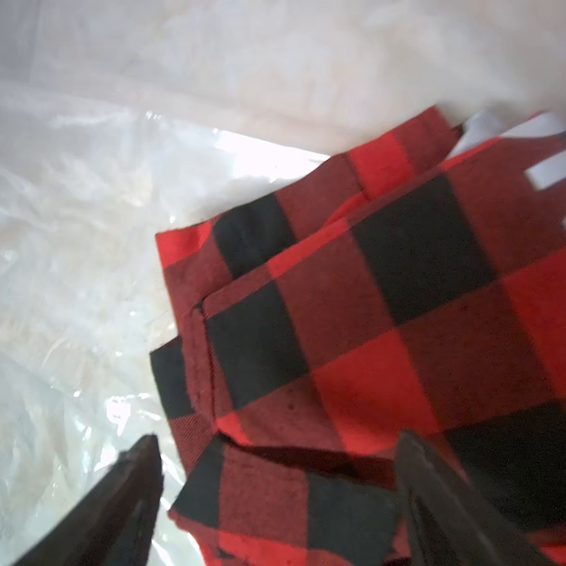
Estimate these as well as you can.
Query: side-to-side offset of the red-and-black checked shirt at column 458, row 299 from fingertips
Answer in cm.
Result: Looks like 7.4 centimetres to the right.
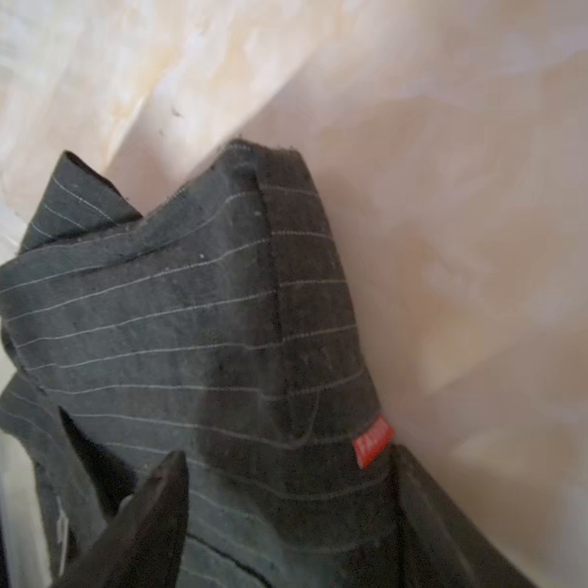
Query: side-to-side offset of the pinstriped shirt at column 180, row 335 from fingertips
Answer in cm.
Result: Looks like 3.5 centimetres to the left.
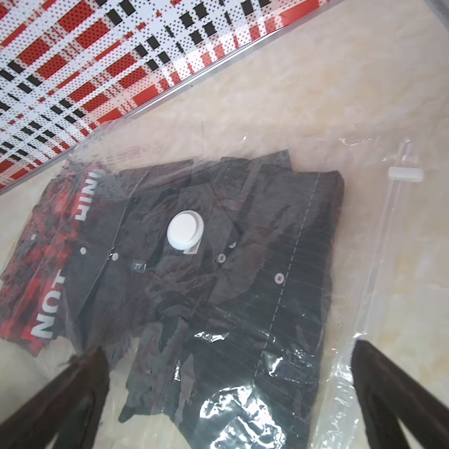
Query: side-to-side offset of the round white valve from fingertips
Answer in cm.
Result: Looks like 5.9 centimetres to the left.
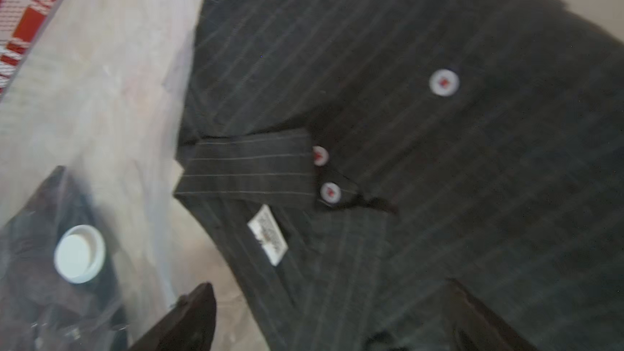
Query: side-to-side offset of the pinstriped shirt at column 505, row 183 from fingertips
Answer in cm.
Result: Looks like 9.0 centimetres to the right.
